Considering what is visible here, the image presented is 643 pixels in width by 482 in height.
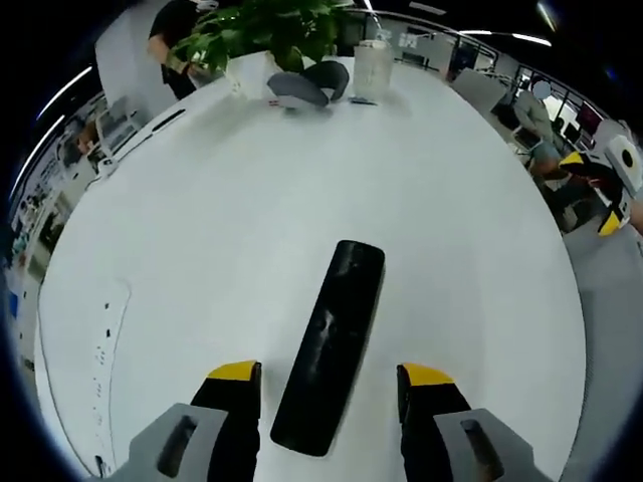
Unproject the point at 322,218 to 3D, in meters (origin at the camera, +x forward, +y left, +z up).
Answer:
(0.184, 0.010, 0.036)

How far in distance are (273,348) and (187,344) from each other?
0.07 meters

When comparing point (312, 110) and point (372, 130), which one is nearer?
point (372, 130)

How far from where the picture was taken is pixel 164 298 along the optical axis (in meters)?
0.14

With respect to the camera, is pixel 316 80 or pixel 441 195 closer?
pixel 441 195

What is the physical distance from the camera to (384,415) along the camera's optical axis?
0.358 ft

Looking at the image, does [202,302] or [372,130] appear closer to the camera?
[202,302]

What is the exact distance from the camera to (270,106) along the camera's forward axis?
1.071 ft

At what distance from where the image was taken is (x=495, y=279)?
0.16 m

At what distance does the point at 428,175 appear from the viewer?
222 mm

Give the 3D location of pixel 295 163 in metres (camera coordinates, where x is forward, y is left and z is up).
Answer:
(0.225, 0.044, 0.111)

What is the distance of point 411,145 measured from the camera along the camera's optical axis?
25.6 cm

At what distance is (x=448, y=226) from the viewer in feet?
0.60

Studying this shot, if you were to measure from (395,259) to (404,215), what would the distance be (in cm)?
5.0

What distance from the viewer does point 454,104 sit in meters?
0.41

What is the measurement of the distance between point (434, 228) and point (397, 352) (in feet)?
0.39

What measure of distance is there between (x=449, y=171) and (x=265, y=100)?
0.40 meters

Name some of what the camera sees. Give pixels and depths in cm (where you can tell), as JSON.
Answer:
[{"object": "white table", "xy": [221, 231], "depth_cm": 17.7}, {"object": "clear jar", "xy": [371, 70]}, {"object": "remote", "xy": [332, 346], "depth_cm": 12.1}]
